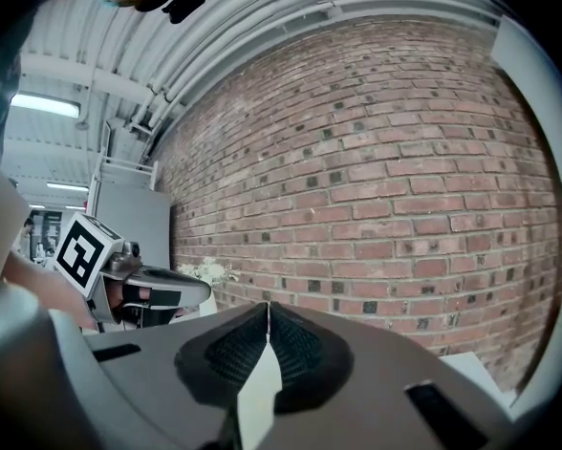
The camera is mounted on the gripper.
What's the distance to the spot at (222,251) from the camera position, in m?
0.654 metres

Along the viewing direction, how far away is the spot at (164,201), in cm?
81.9 centimetres

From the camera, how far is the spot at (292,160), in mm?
514 millimetres

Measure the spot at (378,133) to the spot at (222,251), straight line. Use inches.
31.0 inches

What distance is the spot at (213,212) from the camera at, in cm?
70.6 centimetres

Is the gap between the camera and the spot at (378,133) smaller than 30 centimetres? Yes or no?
no

